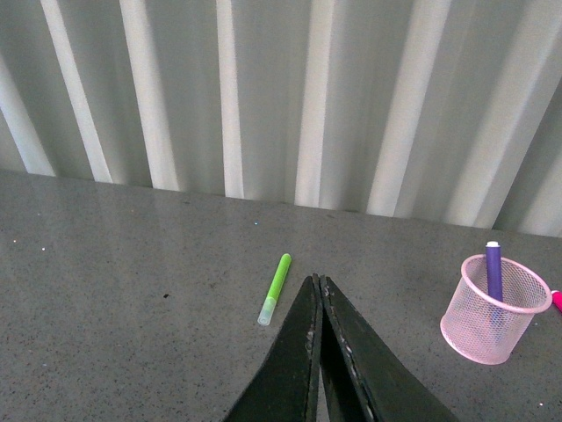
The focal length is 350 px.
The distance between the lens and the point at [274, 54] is 57 centimetres.
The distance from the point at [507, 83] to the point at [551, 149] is 16 centimetres.
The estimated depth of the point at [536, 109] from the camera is 53 centimetres.
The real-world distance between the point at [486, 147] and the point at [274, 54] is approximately 39 centimetres.
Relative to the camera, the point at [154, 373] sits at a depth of 37 centimetres.
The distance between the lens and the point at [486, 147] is 59 centimetres.
